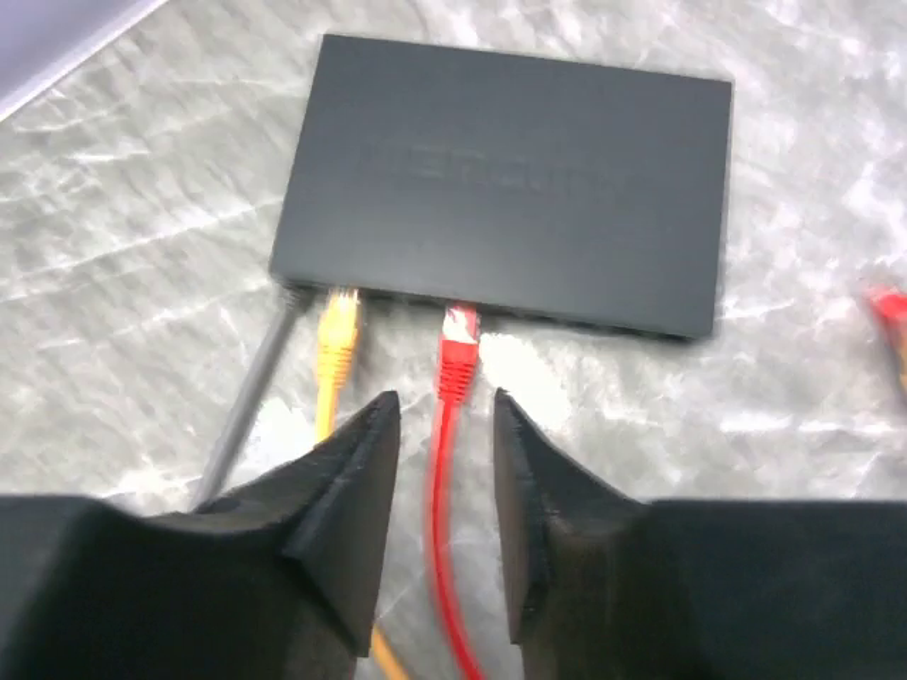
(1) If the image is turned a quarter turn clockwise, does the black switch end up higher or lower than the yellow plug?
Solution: lower
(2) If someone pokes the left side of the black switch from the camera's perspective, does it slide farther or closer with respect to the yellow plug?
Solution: farther
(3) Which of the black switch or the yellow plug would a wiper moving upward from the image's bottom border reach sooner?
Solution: the yellow plug
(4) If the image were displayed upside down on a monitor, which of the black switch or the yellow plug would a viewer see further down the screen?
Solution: the black switch
